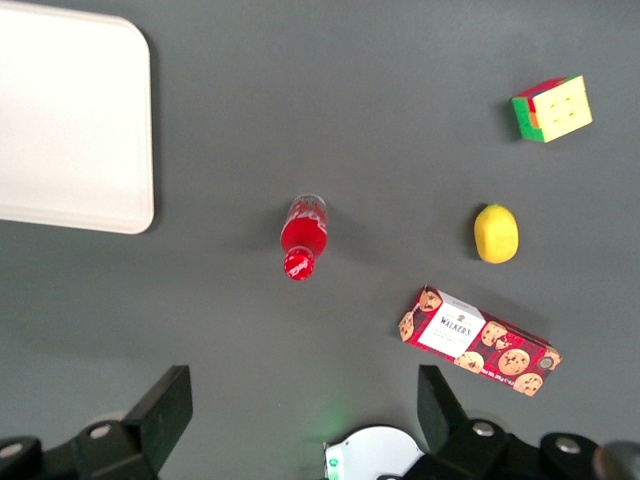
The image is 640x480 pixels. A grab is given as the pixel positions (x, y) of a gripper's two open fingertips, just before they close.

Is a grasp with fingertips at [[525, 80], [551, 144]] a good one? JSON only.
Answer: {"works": true}

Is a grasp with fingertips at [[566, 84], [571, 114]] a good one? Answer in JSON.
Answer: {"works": false, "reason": "too_narrow"}

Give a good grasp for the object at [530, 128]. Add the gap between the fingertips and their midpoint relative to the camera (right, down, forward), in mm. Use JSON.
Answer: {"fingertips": [[542, 144], [543, 74]], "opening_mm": 83, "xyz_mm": [267, -159, 468]}

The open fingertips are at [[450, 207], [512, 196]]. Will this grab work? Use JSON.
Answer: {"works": false, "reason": "slips"}

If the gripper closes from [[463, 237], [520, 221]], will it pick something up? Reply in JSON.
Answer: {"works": true}

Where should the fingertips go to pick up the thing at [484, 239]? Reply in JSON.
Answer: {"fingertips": [[462, 234], [522, 229]]}

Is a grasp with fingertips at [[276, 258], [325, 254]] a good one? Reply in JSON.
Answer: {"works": true}

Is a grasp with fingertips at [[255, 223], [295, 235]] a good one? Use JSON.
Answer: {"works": false, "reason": "finger_hits_object"}

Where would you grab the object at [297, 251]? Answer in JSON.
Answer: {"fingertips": [[276, 255], [324, 255]]}

